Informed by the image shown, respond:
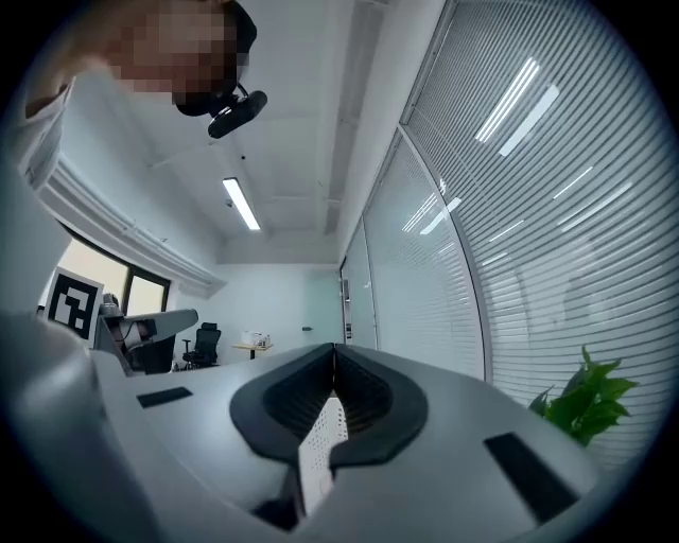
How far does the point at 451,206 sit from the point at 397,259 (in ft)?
1.89

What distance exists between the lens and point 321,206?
3074 mm

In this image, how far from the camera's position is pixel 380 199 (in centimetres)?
139.6

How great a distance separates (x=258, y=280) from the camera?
347.6cm

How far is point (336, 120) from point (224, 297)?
400.4 centimetres

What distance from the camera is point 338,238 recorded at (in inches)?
143.05

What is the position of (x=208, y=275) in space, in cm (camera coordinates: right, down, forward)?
(-273.3, 14.0, 279.5)

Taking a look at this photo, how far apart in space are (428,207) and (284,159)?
7.622 ft

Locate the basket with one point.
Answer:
(315, 447)

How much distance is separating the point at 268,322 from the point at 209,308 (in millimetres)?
1529

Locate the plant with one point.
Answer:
[587,408]

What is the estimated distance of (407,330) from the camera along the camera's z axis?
96.1cm

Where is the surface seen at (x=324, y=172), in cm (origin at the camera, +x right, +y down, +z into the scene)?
(-25.0, -152.7, 231.8)

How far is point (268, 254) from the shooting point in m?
3.72

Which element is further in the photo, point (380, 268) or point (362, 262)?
point (362, 262)

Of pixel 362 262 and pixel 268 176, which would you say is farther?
pixel 268 176

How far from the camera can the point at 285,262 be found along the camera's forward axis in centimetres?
370.4

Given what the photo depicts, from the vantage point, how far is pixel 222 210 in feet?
9.26
